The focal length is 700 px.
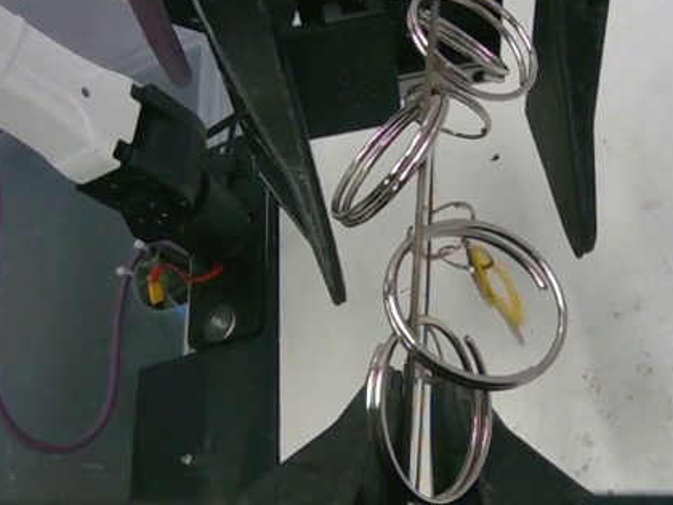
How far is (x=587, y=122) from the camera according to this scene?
216 mm

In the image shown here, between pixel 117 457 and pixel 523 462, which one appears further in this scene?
pixel 117 457

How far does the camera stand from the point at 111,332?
64.2cm

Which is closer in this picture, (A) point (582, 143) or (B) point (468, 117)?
(A) point (582, 143)

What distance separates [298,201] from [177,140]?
0.31 metres

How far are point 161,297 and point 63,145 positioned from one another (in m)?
0.18

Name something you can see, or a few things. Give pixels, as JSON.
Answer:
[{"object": "keyring", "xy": [425, 318]}]

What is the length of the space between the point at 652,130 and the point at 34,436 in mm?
564

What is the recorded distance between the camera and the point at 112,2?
77.8 centimetres

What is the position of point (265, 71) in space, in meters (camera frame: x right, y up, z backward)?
(-0.020, 0.053, -0.213)

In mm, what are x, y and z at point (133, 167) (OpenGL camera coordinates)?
(-130, 54, -481)

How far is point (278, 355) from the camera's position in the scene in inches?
21.10

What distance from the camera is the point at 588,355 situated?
0.41m

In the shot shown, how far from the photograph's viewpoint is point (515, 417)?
41.8cm

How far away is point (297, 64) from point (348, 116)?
1.06 inches

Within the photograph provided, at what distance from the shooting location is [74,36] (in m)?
0.74

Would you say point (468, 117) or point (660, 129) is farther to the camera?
point (468, 117)

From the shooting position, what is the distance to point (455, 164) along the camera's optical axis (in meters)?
0.53
